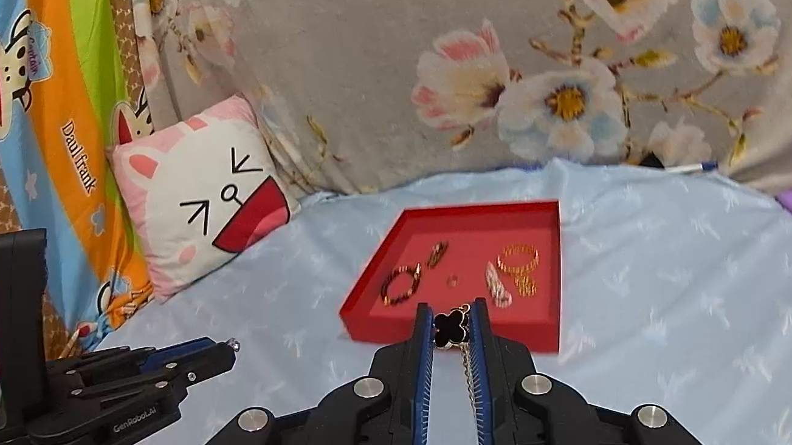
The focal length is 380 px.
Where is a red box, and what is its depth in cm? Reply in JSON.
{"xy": [475, 231], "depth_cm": 58.2}
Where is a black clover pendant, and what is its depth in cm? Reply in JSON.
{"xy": [451, 324], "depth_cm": 12.6}
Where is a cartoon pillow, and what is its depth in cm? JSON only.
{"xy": [201, 190], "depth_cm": 60.5}
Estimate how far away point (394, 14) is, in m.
0.534
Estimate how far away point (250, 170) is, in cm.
67.8
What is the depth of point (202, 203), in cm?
60.3
